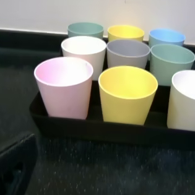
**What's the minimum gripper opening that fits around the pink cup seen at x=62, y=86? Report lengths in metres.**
Around 0.067m.

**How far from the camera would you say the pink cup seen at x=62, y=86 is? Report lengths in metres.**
Around 0.240m.

